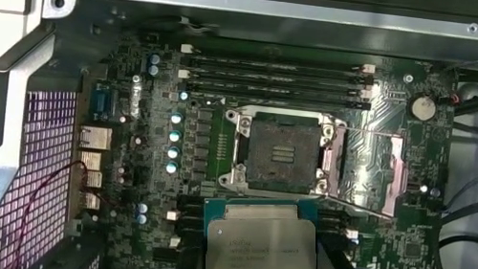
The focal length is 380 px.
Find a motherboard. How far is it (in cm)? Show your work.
Position in the image: (195, 119)
Edges: (80, 154), (445, 175)
Apparent size = sqrt((445 - 80)^2 + (175 - 154)^2) = 366 px
Actual size: about 30.2 cm
Depth = focal length * actual size / apparent size = 380 * 30.2 / 366 = 31.4 cm
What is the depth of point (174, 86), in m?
0.320
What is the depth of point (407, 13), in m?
0.171
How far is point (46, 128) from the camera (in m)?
0.239
